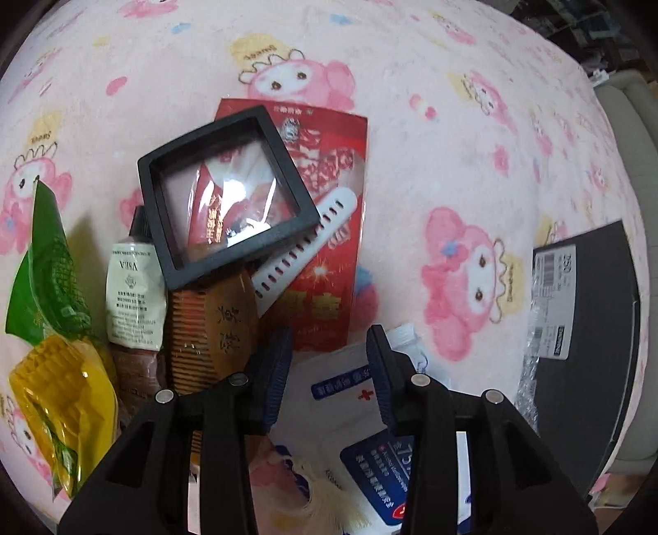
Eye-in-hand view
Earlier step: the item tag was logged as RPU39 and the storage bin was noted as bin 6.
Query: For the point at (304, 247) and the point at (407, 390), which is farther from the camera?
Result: The point at (304, 247)
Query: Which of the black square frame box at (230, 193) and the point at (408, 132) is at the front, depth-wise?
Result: The black square frame box at (230, 193)
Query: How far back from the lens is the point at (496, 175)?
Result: 7.5 inches
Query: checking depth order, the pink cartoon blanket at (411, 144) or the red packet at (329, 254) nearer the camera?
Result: The red packet
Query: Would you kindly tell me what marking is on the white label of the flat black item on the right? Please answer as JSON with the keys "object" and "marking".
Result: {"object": "white label on the flat black item", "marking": "barcode"}
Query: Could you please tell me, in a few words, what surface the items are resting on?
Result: A pale fabric with pink cartoon characters.
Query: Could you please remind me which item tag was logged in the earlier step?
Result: The item tag logged was RPU39.
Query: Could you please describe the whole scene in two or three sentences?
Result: An assortment of small items, including a black square frame, a red packet, a tube, a comb and a corn-shaped item with green leaves, is gathered on a soft, printed fabric. Two dark gripper fingers reach in from the bottom edge, over a white package with blue labels. A flat black item with a white barcode label lies on the right.
